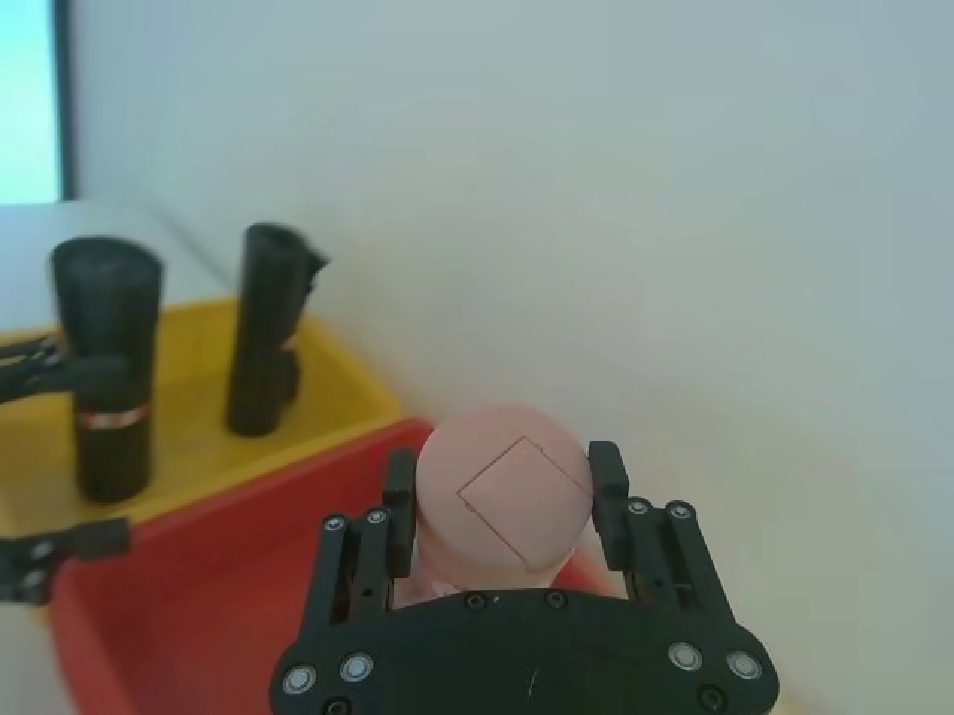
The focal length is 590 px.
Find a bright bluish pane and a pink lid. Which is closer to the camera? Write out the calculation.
Bright bluish pane: pixel (27, 88), depth ≈ 68.8 cm
Pink lid: pixel (504, 484), depth ≈ 16.0 cm
Comparison: 16.0 < 68.8
Closer: pink lid
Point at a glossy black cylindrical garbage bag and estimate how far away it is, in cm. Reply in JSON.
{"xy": [108, 279], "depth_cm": 28.2}
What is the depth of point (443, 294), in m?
0.430
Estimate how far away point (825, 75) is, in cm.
25.0
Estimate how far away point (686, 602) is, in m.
0.132
